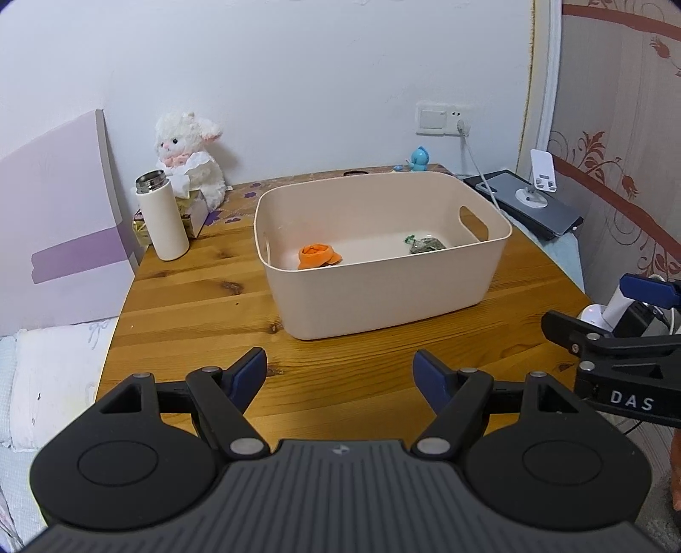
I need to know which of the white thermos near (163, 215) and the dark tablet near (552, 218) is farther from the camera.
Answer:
the dark tablet
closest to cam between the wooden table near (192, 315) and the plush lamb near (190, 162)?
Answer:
the wooden table
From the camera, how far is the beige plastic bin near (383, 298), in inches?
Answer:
approx. 13.0 inches
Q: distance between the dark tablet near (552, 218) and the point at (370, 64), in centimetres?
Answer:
approx. 59.6 centimetres
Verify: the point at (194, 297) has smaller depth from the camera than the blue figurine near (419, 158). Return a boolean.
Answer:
true
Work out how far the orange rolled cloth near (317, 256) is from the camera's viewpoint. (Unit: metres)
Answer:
approx. 0.451 metres
